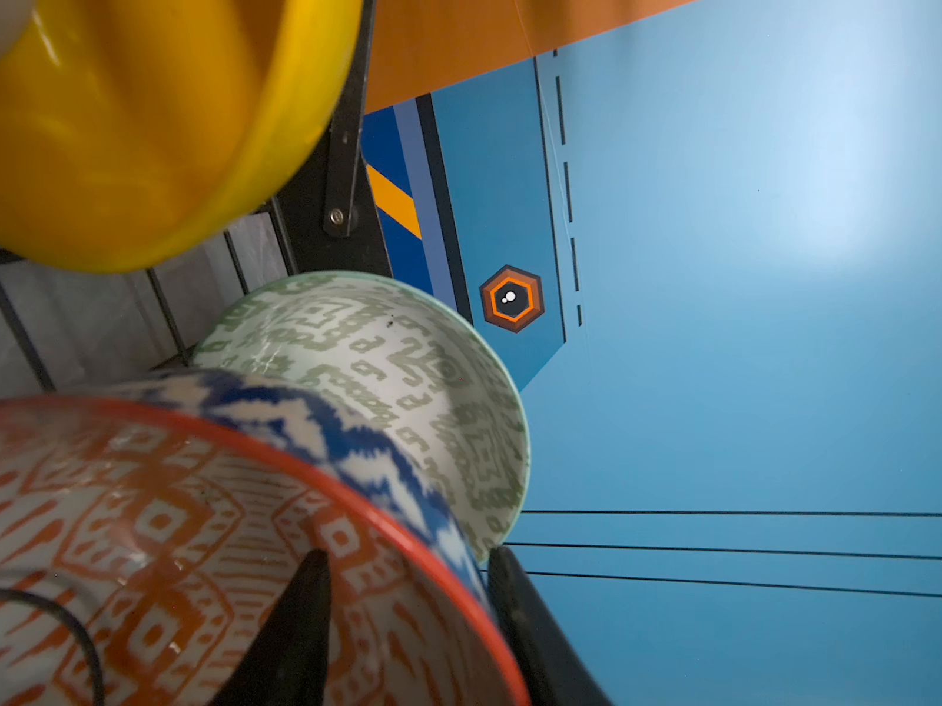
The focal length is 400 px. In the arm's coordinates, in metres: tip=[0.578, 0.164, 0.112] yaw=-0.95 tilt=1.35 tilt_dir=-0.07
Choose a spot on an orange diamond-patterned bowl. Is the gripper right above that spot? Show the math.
Orange diamond-patterned bowl: at (115, 506)
Going straight down, the gripper lands at: (210, 560)
Offset right in the image ≈ -0.024 m
Offset up in the image ≈ 0.012 m
Image right, in the arm's axes = (cos(yaw), sin(yaw)) = (cos(-0.95), sin(-0.95)) = (0.582, -0.813)
Image up, in the arm's axes = (-sin(yaw), cos(yaw)) = (0.813, 0.582)
Move = offset right × image right + offset up × image up = -0.024 × (0.582, -0.813) + 0.012 × (0.813, 0.582) = (-0.004, 0.026) m
New position = tip + move = (0.578, 0.164) + (-0.004, 0.026) = (0.574, 0.190) m
Distance to move = √((-0.004)² + 0.026²) = 0.026 m
Lined up (within 0.02 m)? 0.026 ≥ 0.02, so no
